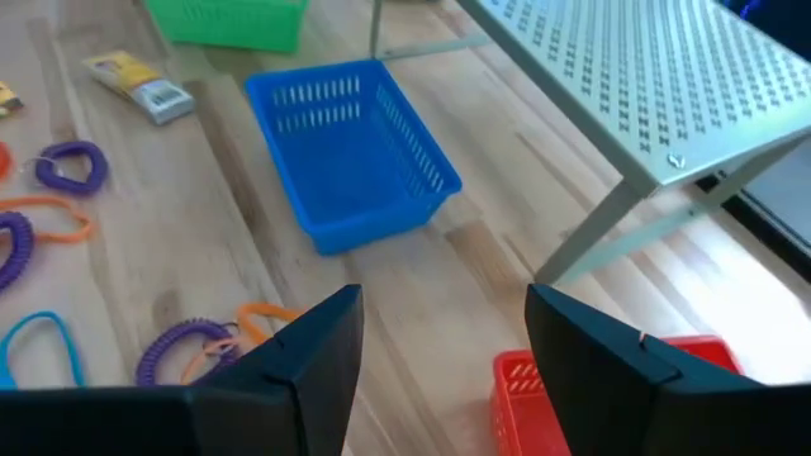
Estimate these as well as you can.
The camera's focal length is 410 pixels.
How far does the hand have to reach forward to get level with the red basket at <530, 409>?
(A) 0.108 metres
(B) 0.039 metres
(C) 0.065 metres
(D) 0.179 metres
A
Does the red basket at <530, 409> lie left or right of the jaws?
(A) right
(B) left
A
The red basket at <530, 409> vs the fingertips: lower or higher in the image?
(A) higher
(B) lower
B
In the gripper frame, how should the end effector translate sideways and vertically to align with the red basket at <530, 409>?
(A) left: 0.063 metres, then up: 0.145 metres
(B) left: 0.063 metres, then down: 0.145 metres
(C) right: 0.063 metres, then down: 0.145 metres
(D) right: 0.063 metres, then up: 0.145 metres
C
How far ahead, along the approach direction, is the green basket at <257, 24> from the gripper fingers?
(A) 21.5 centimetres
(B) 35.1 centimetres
B
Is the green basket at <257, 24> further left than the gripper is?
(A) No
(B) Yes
B
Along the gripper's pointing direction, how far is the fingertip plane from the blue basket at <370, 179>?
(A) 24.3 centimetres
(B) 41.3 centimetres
A
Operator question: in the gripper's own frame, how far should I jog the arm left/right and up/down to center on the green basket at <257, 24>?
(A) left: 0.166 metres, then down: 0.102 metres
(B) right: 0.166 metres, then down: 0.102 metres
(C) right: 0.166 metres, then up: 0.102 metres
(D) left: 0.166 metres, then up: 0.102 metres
D
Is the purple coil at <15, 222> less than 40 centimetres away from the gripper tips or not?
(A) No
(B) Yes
B
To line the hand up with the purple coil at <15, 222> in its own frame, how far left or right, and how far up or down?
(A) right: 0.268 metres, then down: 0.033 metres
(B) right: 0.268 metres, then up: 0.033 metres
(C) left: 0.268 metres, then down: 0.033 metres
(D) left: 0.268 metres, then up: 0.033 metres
C
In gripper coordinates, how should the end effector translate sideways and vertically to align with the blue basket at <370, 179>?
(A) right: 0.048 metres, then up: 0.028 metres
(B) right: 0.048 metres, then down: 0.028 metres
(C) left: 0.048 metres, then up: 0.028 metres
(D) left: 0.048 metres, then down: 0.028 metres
D
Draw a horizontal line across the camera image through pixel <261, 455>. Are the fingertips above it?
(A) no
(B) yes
B
